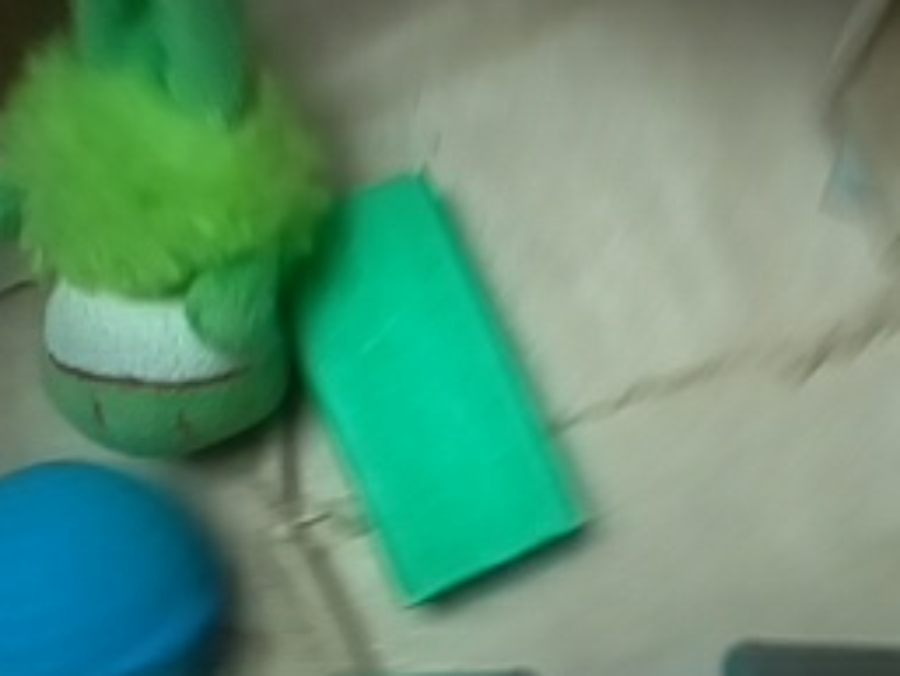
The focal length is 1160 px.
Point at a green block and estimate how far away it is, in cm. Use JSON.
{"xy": [418, 380], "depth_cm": 17.1}
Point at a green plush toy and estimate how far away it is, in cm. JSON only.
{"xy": [152, 183], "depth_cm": 14.6}
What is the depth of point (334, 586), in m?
0.18
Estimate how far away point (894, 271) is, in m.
0.18
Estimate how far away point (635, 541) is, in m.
0.18
